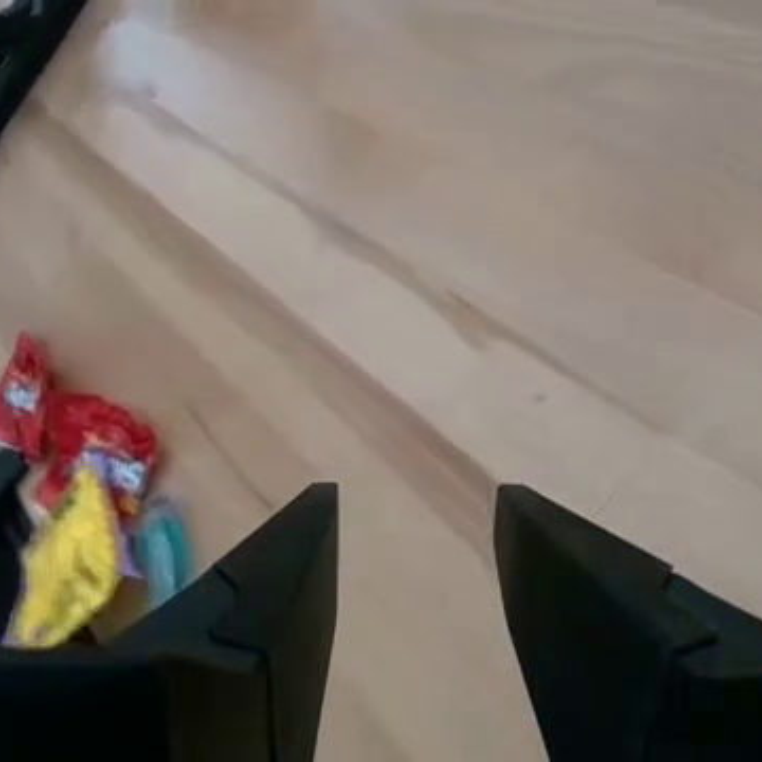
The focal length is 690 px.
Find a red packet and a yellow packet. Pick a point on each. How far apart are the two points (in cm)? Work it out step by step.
Red packet: pixel (9, 424), depth ≈ 39.7 cm
Yellow packet: pixel (77, 551), depth ≈ 31.9 cm
Difference across the image ≈ 9.0 cm
Depth difference = 39.7 − 31.9 = 7.8 cm
Distance = √(difference across the image² + depth difference²) = √(9.0² + 7.8²) = 11.9 cm
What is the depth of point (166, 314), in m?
0.373
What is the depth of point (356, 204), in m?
0.323
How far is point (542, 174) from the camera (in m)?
0.274
